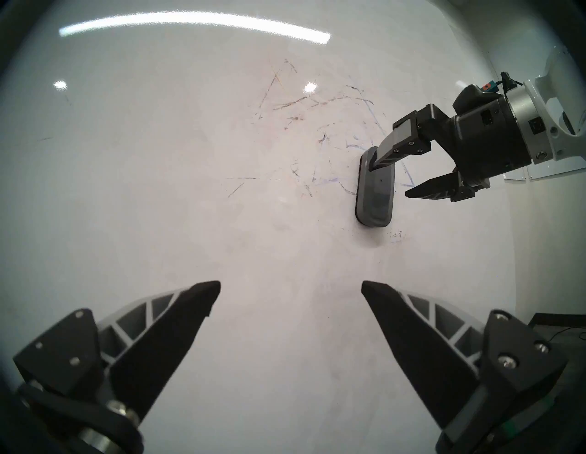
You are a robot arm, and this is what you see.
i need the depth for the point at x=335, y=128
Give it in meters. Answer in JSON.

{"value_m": 0.335}

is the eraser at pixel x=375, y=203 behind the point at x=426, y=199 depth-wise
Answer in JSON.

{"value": false}

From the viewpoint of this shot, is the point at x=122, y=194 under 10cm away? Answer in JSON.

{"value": false}

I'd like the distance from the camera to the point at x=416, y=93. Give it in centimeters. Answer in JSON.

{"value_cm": 43.0}

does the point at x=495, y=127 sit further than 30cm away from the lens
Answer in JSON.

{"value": false}

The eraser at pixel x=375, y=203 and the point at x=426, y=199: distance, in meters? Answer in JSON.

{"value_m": 0.155}

